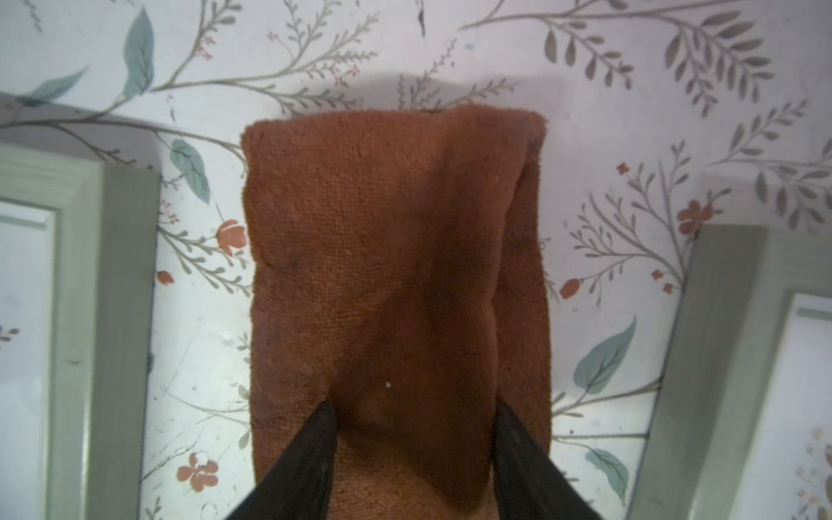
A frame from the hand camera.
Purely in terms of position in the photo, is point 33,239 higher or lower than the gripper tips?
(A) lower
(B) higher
B

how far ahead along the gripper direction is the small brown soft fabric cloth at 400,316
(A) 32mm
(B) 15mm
B

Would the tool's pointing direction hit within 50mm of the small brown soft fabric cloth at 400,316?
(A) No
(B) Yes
B

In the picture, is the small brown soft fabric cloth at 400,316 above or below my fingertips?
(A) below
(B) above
B

